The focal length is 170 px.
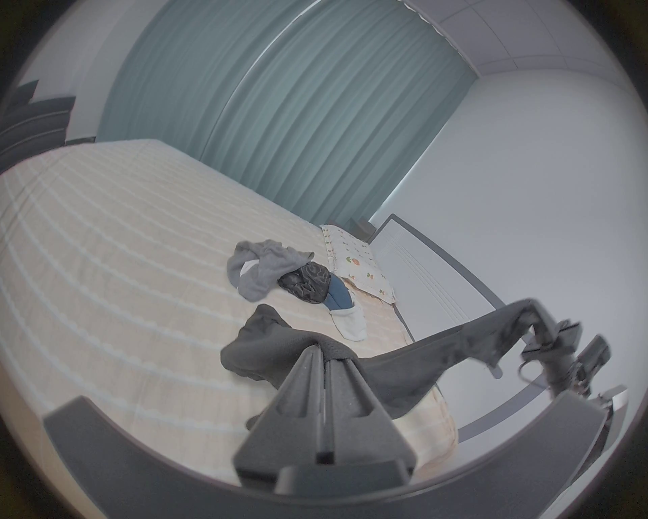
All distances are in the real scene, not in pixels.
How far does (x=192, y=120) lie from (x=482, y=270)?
7.526 ft

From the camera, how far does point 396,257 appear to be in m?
1.150

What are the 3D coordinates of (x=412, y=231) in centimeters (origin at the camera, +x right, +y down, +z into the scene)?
(62.2, -18.8, 113.3)

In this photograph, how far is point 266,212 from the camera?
3.287ft

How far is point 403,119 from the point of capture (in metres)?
1.257

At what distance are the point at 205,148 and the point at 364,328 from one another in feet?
5.952

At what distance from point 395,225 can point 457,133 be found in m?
1.064

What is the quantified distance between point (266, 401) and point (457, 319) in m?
0.798

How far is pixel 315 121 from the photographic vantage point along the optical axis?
122.9 centimetres

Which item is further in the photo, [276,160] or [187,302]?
[276,160]

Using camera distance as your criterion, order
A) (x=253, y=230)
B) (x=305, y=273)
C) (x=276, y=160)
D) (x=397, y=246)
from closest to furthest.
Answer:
(x=305, y=273)
(x=253, y=230)
(x=397, y=246)
(x=276, y=160)

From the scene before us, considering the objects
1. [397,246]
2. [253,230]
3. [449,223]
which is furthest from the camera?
[397,246]

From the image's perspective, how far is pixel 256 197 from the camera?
1.112 metres

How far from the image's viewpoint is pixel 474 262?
0.689 meters

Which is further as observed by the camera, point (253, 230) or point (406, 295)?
point (406, 295)

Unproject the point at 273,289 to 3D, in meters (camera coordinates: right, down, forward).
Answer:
(-0.157, 0.097, 0.537)

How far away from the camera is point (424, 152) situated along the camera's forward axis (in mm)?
1415

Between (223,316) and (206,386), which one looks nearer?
(206,386)

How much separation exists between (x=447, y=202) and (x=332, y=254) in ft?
2.801

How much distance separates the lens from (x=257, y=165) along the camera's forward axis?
1363 mm

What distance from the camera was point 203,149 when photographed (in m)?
1.206

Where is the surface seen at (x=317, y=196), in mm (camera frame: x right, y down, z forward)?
(-52, -585, 1578)

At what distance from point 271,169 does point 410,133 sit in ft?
4.388
